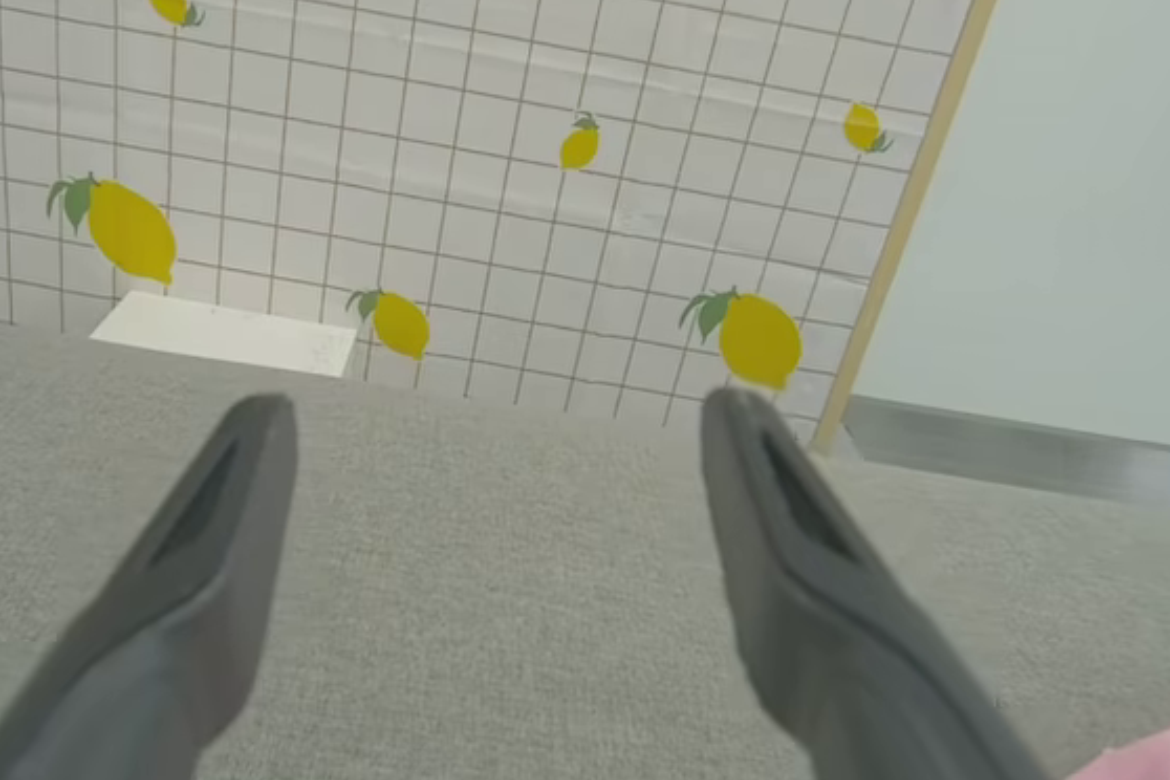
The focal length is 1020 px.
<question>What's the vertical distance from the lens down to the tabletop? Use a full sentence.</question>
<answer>The lens's height over the tabletop is 21.3 cm.</answer>
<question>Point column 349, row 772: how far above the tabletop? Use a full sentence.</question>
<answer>Relative to the tabletop, the height of point column 349, row 772 is 0.0 cm.</answer>
